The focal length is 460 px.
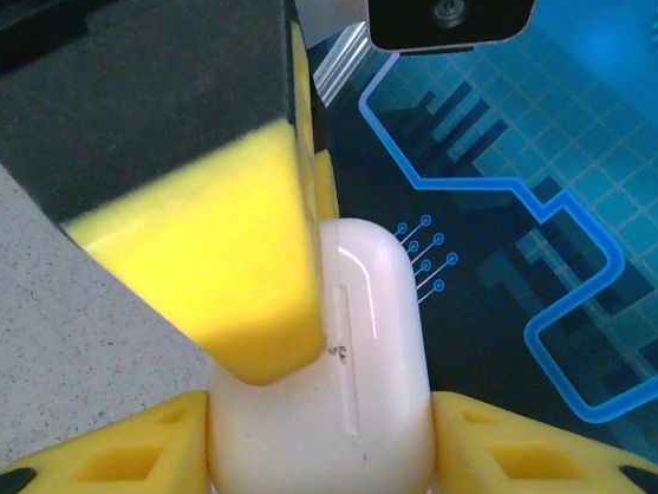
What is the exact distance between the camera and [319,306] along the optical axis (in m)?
0.075

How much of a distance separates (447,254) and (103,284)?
45.0 centimetres

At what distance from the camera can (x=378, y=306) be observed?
88mm

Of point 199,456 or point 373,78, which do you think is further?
point 373,78

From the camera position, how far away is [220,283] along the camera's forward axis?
0.061 meters

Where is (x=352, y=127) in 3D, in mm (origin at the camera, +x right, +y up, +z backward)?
(42, 214, -827)

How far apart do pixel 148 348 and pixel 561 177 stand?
505 millimetres

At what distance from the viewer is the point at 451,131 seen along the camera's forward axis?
0.682m

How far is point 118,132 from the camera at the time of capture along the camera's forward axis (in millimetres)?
49

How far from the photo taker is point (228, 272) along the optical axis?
0.199 feet

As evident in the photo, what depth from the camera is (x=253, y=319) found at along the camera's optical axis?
0.224 ft

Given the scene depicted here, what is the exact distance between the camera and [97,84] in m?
0.050

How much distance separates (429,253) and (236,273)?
2.123 feet

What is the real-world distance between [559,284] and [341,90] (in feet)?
1.679

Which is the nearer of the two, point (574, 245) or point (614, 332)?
point (614, 332)

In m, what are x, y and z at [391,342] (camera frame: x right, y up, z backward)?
(0.012, -0.018, -0.086)

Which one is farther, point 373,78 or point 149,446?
point 373,78
